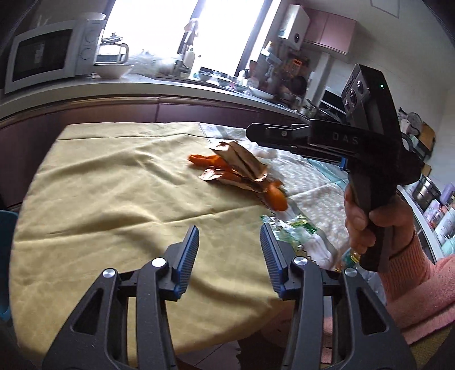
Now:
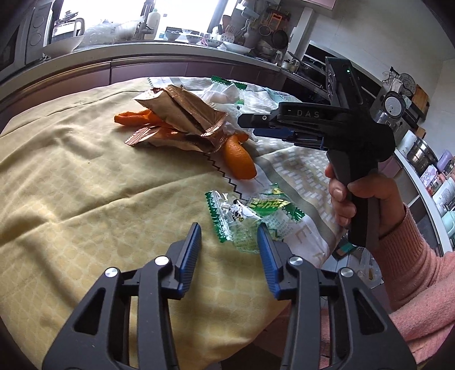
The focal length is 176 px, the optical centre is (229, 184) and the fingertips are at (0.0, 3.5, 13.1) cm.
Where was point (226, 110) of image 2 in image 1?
[267, 163]
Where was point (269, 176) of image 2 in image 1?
[294, 211]
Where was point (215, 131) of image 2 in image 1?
[263, 179]
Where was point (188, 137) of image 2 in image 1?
[245, 180]
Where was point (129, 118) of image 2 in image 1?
[199, 160]
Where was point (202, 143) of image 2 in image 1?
[253, 185]
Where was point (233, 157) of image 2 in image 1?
[273, 195]
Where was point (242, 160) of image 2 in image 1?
[278, 198]
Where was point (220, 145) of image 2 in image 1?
[265, 188]
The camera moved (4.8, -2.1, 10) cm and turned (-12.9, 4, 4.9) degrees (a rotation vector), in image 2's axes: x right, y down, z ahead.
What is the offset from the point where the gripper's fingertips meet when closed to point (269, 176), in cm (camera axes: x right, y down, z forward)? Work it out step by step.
In image 1: (294, 211)
Lens distortion: too large to triangulate
Depth ≈ 20.4 cm
Right of the camera = (x - centre x) · depth / focal length = (269 - 229) · 20.4 / 176 = 4.6 cm
Down from the camera = (y - centre y) · depth / focal length = (176 - 184) · 20.4 / 176 = -0.9 cm
From the fingertips = (right, down, depth) - fingertips = (4.6, -0.9, 20.4) - (0.0, 3.5, 13.1) = (4.6, -4.4, 7.3) cm
Is that point where the fingertips would close? no
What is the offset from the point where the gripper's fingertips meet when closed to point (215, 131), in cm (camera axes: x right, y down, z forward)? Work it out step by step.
In image 1: (263, 179)
Lens distortion: small
Corrected for the turn = (263, 179) rotated by (12.9, -4, -4.9) degrees = (249, 136)
Disparity in x = 249 - 215 = 34 px
Pixels from centre = 249 - 229 = 20 px
Depth = (focal length · move right - pixels from centre · move ahead) / disparity = (176 · 4.8 - 20 · 10) / 34 = (844.8 - 200) / 34 = 644.8 / 34 = 19.0 cm
Right of the camera ≈ -1.6 cm
Down from the camera ≈ -5.9 cm
From the fingertips = (right, down, depth) - fingertips = (-1.6, -5.9, 19.0) - (0.0, 3.5, 13.1) = (-1.6, -9.4, 5.9) cm
Is that point where the fingertips would close? no
